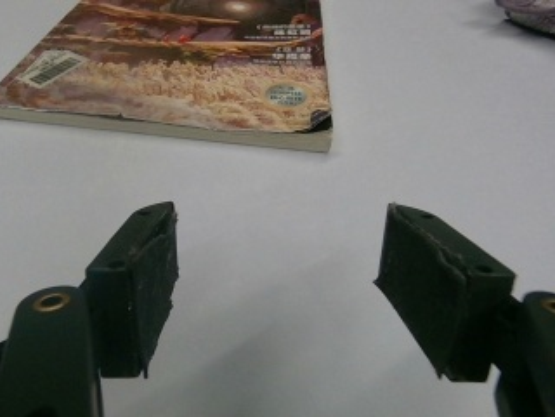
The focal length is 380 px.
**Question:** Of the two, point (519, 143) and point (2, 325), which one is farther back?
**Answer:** point (519, 143)

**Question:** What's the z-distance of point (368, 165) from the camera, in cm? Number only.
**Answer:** 20.1

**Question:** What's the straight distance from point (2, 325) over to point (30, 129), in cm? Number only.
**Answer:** 11.2

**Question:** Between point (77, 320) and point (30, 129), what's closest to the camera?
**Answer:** point (77, 320)

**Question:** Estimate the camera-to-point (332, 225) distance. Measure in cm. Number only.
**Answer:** 17.1

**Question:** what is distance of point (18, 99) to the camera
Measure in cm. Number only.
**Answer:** 19.0

